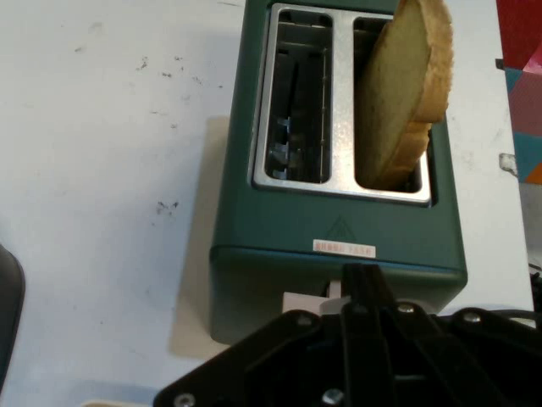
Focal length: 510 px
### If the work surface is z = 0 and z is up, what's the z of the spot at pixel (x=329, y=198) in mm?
172

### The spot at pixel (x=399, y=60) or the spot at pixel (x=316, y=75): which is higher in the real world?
spot at pixel (x=399, y=60)

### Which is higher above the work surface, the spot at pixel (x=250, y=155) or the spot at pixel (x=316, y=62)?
spot at pixel (x=250, y=155)

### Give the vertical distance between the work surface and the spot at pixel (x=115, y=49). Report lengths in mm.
0

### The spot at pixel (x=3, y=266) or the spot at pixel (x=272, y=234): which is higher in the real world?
spot at pixel (x=272, y=234)

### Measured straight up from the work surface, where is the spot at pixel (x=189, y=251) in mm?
0

